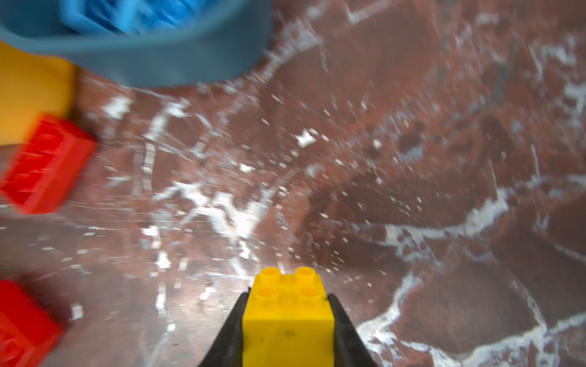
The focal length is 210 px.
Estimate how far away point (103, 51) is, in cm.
10.3
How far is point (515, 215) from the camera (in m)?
0.14
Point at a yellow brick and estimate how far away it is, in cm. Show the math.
Location: (287, 320)
Edge pixels: (243, 317), (333, 317)
Apparent size = 333 − 243 = 90 px
Physical size ≈ 3.2 cm
Depth = focal length × physical size ÷ apparent size = 210 × 3.2 ÷ 90 = 7.5 cm
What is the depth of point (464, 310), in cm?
14.0
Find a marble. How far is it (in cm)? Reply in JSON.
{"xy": [385, 159], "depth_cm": 14.9}
